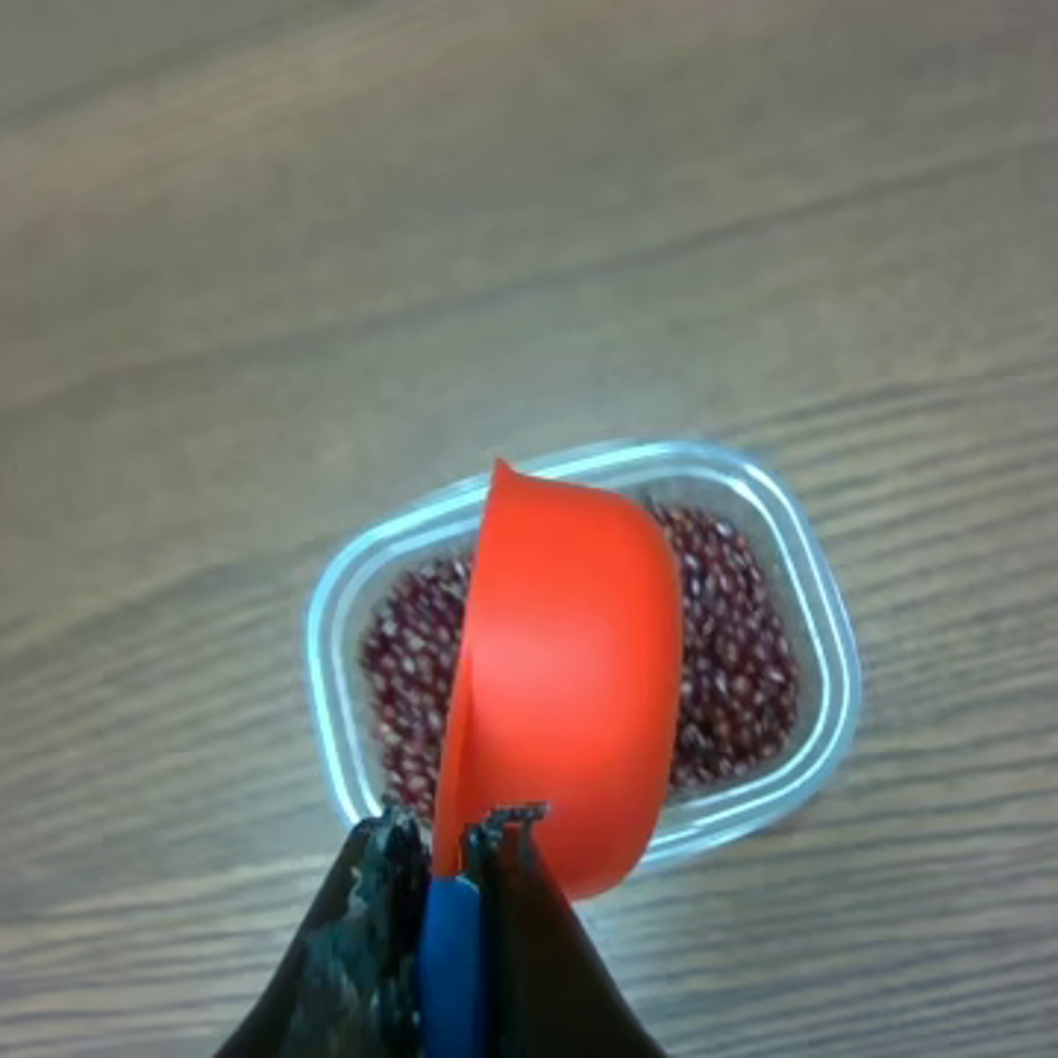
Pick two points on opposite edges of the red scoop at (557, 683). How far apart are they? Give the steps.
True size ~ 2.9 cm
Opposite edges: (455, 667), (676, 702)
Size in pixels = sqrt((676 - 455)**2 + (702 - 667)**2) = 224 px
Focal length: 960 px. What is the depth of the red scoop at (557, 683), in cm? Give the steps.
Depth = focal length * true size / size in pixels = 960 * 2.9 / 224 = 12.4 cm
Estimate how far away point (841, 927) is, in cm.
31.6
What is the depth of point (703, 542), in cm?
31.7
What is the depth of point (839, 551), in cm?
34.6
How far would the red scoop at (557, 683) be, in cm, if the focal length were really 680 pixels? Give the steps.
Depth = focal length * true size / size in pixels = 680 * 2.9 / 224 = 8.8 cm
